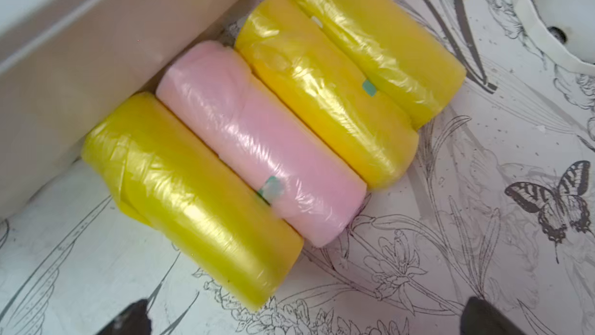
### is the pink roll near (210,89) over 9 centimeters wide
nope

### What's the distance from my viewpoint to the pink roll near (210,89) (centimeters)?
18.5 centimeters

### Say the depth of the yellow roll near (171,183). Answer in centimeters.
17.1 centimeters

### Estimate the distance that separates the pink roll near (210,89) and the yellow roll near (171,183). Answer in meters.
0.053 meters

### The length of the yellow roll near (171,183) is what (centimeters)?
12.3 centimeters

